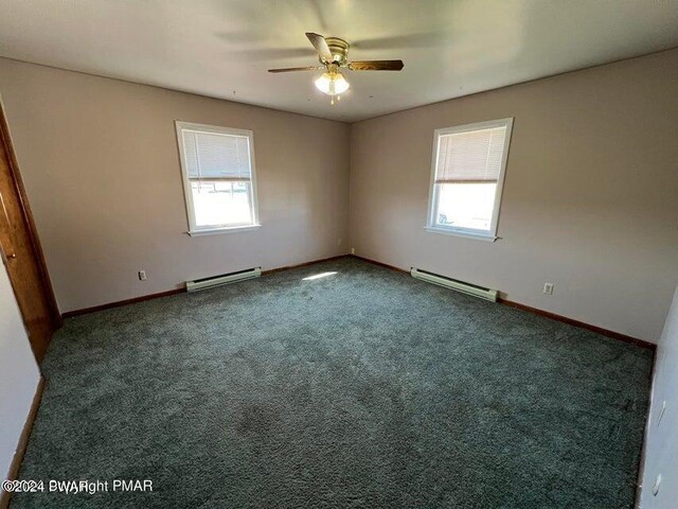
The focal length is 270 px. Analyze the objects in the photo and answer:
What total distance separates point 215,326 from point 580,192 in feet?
12.7

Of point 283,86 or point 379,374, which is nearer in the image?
point 379,374

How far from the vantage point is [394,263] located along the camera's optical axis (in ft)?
15.1

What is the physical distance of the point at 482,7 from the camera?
1.66 meters

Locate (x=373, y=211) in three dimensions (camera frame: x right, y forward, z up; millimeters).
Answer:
(604, 4770, 753)

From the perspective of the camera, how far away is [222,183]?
3.72 m

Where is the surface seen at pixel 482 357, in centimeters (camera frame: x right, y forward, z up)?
(122, 231, -88)

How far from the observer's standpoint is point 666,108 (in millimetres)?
2178

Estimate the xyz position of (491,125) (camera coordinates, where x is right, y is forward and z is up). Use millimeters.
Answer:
(1765, 3156, 1494)

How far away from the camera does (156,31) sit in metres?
1.92

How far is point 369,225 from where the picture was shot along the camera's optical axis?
4910 mm

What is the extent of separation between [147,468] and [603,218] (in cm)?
394

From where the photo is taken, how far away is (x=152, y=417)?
5.57 ft

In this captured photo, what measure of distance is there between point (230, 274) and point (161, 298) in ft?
2.95

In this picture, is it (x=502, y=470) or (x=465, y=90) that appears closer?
(x=502, y=470)

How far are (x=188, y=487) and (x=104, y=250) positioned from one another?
2800mm

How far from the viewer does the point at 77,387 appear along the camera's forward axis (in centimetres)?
193

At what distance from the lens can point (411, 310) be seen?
3.17 metres

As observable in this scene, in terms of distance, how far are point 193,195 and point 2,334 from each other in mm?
2327

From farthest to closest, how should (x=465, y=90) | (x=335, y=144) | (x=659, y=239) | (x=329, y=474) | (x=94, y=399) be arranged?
(x=335, y=144) > (x=465, y=90) > (x=659, y=239) > (x=94, y=399) > (x=329, y=474)

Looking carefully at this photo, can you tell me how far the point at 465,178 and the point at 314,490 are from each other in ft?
11.6

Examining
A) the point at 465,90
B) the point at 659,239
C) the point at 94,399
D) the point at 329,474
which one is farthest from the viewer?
the point at 465,90

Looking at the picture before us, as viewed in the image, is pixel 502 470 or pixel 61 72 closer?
pixel 502 470
